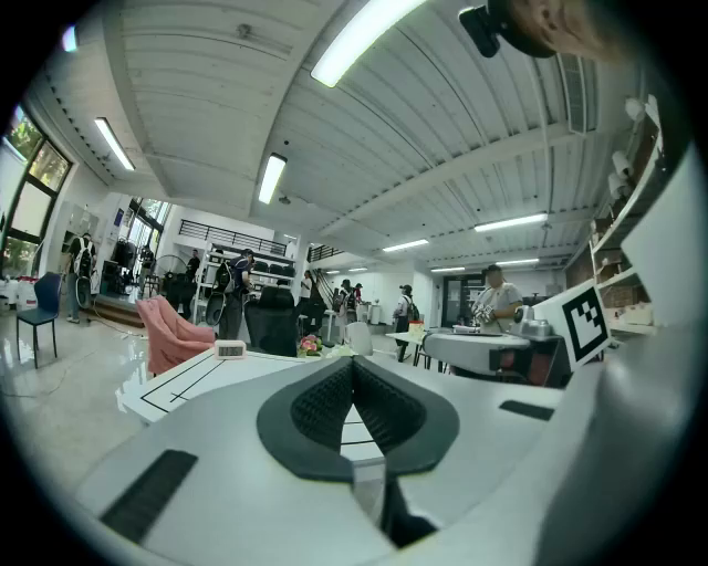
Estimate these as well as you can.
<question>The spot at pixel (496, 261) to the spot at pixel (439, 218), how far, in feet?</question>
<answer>About 8.9 ft</answer>
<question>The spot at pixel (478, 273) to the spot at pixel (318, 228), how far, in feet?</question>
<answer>About 16.2 ft</answer>
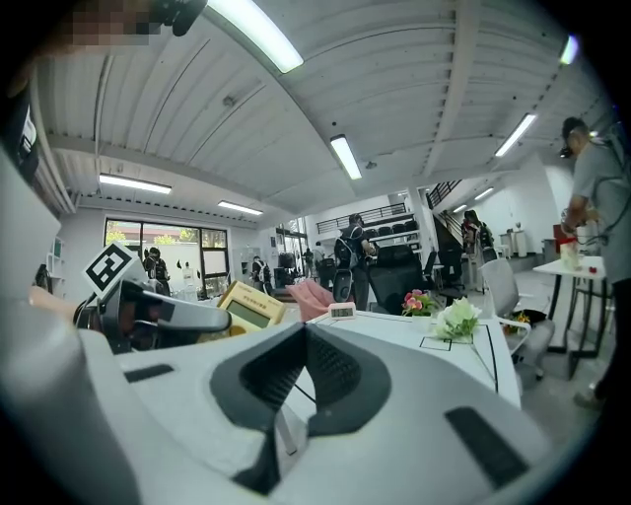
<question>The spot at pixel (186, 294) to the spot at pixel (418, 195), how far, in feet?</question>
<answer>About 20.6 ft</answer>
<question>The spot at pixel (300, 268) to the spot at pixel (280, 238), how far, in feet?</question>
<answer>About 3.8 ft</answer>
